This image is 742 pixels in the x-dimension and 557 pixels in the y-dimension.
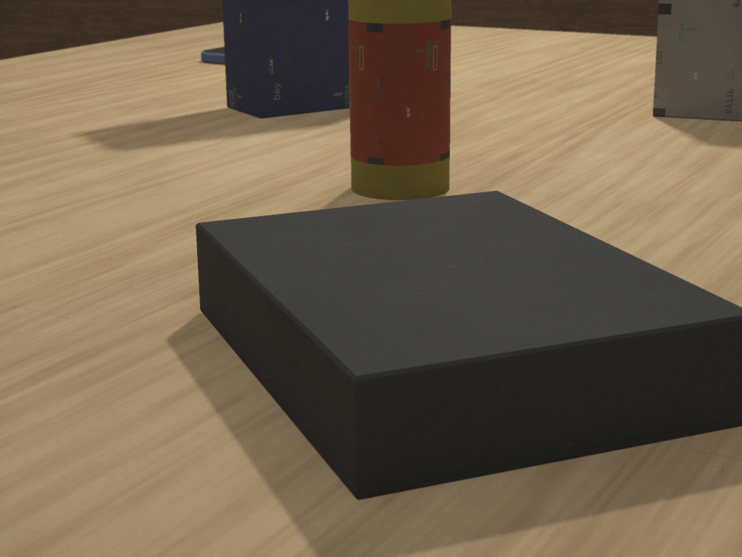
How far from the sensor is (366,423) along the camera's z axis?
0.278 meters

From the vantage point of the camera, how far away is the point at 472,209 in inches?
16.08

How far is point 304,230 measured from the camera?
1.271 feet

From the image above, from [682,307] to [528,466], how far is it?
0.187ft

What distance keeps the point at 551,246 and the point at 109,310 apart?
14.3 centimetres

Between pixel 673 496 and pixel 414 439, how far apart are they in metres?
0.059

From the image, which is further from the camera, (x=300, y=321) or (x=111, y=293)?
(x=111, y=293)

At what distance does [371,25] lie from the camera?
0.524m

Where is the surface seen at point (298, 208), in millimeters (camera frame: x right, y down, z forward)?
(-30, -29, 532)

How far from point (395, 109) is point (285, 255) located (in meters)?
0.184

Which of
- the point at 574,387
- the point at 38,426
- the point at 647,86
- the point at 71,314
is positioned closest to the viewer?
the point at 574,387

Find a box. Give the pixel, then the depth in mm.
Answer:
[464, 337], 297 mm

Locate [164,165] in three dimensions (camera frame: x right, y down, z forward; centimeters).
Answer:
(-9.9, -5.4, 61.2)

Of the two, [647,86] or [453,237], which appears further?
[647,86]

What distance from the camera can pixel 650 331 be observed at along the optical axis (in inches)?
11.82

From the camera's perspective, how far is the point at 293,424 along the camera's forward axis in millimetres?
323

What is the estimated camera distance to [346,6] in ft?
2.417

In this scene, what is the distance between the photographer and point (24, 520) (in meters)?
0.277
